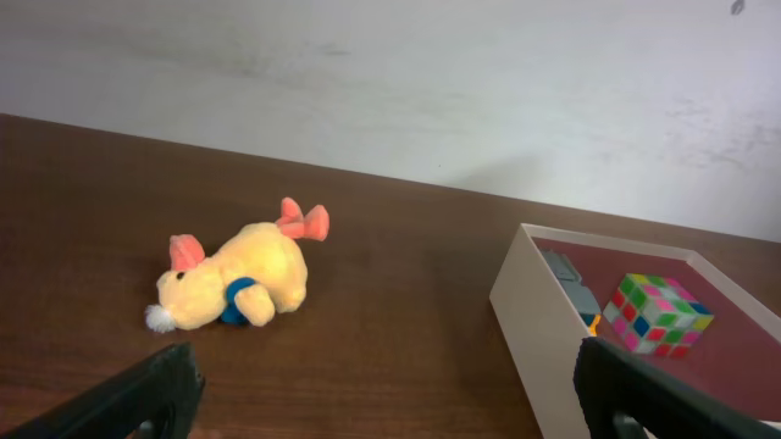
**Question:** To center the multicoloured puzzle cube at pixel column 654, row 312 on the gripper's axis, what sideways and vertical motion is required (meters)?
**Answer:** right by 0.243 meters / down by 0.163 meters

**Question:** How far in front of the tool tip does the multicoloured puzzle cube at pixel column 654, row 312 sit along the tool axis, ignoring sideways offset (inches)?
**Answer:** 8.6 inches

